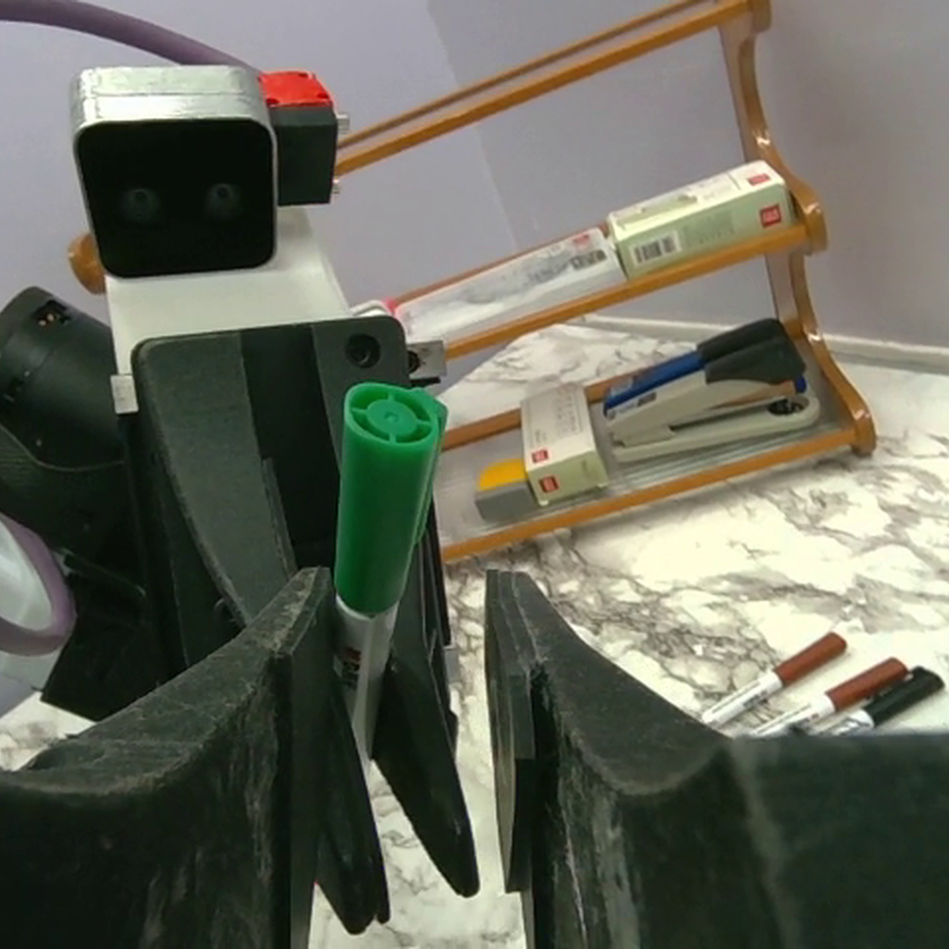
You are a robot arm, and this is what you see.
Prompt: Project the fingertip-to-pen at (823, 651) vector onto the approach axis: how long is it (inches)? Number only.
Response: 5.4

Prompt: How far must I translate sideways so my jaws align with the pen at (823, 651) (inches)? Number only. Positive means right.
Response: 8.1

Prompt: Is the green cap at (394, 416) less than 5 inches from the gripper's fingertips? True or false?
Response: true

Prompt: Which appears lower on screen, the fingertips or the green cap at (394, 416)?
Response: the fingertips

